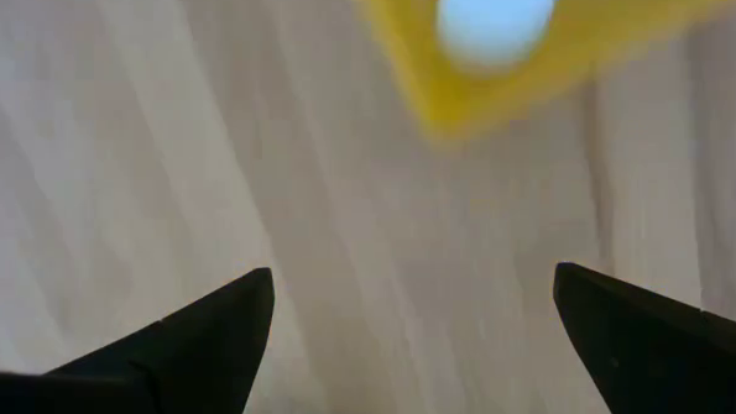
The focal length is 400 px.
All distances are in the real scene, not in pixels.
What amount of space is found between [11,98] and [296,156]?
0.188m

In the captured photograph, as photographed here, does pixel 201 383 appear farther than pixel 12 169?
No

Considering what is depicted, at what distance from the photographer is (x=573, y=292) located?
96 mm

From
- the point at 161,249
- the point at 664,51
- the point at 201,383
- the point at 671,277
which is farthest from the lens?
the point at 161,249

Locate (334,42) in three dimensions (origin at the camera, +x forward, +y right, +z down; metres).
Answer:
(0.214, -0.018, -0.088)

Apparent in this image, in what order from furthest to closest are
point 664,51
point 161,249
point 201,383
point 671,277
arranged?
point 161,249 → point 671,277 → point 664,51 → point 201,383

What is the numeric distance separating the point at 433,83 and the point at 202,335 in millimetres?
176

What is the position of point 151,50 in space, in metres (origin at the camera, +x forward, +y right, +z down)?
(0.229, -0.124, -0.090)

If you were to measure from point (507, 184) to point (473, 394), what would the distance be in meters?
0.142

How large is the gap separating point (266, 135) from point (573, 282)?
18.6cm

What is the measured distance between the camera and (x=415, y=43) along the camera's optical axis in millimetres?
206

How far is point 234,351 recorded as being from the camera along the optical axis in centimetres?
8.4

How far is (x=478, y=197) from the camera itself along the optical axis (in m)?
0.223

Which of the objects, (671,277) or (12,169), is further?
(12,169)

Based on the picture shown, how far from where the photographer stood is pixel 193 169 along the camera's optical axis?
9.75 inches

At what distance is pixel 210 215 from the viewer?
25.5 cm

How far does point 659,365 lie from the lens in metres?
0.070

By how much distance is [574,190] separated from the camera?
21.3cm

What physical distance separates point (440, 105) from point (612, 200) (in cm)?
10.5

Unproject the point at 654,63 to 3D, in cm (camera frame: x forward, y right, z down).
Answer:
(19.0, 13.9, -7.0)

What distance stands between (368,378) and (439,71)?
20.2cm

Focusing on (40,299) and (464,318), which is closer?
(464,318)

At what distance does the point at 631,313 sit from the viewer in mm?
77
